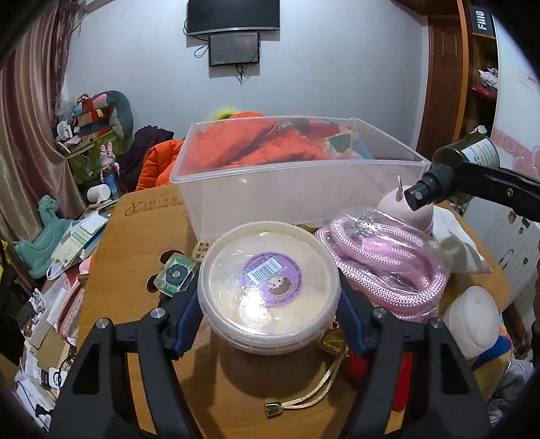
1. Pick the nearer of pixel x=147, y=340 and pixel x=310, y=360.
Pixel x=147, y=340
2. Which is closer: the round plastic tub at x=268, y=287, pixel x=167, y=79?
The round plastic tub at x=268, y=287
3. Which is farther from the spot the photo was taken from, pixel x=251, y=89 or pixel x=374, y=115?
Pixel x=374, y=115
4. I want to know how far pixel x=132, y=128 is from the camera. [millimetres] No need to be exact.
Around 1313 mm
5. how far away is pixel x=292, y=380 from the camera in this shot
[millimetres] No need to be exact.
Around 97 mm
